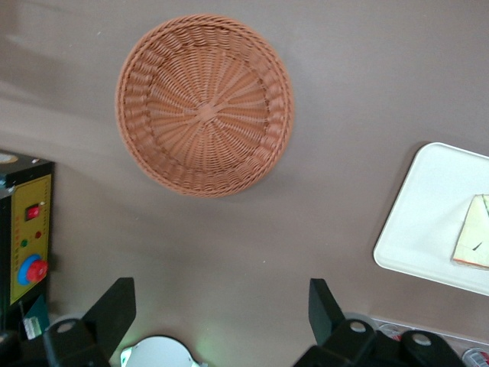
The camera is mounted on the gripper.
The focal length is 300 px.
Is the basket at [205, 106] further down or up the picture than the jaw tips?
up

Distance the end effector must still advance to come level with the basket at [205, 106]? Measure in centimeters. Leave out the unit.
38.7

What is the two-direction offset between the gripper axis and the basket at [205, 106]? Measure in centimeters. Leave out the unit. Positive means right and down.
(-5.9, -13.3)

